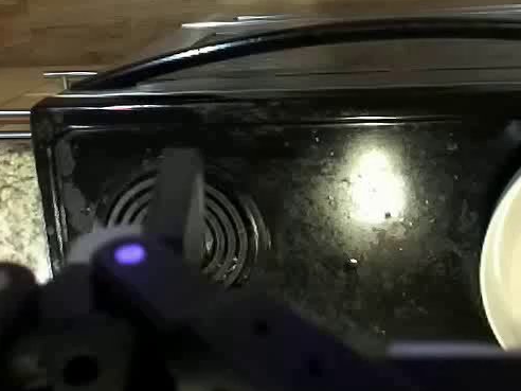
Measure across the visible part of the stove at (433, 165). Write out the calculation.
Actual size: about 31.5 cm
Edge pixels: (427, 37), (442, 340)
Size in the image = sqrt((442 - 427)^2 + (340 - 37)^2) = 303 px
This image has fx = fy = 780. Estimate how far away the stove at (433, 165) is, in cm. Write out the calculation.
Distance = focal length * actual size / size in the image = 780 * 31.5 / 303 = 81.1 cm
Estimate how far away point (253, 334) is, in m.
0.090
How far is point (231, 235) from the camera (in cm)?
79.3
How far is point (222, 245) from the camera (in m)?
0.796
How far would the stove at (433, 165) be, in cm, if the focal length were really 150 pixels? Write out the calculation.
Distance = focal length * actual size / size in the image = 150 * 31.5 / 303 = 15.6 cm
